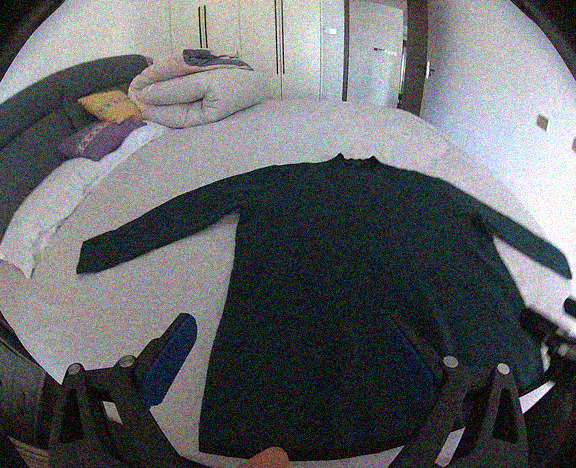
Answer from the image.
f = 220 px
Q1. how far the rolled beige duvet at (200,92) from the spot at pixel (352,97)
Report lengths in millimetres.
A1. 2614

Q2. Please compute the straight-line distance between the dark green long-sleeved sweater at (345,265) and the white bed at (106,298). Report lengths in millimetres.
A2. 384

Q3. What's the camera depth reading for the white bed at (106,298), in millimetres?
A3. 264

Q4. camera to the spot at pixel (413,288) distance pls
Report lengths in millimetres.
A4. 258

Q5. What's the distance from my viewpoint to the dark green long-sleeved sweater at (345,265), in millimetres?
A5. 292

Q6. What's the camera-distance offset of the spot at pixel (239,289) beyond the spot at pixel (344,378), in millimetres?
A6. 89

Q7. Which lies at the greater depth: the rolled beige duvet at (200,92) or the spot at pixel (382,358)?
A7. rolled beige duvet at (200,92)

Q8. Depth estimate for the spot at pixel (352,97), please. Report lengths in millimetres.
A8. 2720

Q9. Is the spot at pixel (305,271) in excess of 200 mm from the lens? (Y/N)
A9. Y

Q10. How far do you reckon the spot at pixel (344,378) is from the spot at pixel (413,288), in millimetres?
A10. 152

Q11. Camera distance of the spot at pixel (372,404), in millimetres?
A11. 157

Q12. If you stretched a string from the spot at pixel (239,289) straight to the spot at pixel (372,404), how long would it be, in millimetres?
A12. 206

